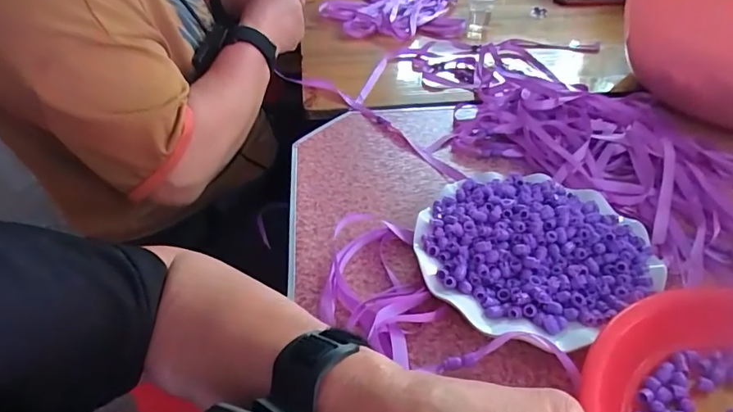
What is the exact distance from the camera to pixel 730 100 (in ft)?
1.781

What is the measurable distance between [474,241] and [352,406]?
0.185m

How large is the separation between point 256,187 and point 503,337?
1.508 ft

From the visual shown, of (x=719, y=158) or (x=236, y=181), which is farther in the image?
(x=236, y=181)

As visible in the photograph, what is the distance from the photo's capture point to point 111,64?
41.9 centimetres

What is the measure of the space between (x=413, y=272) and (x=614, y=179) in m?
0.233

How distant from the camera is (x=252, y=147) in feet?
2.238

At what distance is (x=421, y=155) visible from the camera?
0.510 metres

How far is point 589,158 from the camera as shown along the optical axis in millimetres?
471

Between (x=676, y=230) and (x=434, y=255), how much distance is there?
0.221 metres

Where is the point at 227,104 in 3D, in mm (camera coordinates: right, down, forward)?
(-152, -112, 522)

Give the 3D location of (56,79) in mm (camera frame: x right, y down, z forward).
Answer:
(-270, -111, 420)

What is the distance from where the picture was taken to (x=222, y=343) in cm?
27.4

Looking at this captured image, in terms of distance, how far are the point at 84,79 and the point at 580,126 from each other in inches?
19.21

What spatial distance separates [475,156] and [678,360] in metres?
0.272

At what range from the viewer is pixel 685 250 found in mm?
386

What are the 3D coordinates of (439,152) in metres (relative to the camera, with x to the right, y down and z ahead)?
(0.081, -0.059, 0.516)

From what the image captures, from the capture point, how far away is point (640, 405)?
0.278 m

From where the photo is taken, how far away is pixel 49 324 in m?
0.253

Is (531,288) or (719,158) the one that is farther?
(719,158)

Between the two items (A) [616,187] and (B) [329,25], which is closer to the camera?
(A) [616,187]

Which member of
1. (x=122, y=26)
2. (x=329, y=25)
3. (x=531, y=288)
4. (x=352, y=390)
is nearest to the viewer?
(x=352, y=390)

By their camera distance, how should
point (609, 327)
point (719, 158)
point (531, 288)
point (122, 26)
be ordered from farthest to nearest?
point (719, 158) > point (122, 26) > point (531, 288) > point (609, 327)
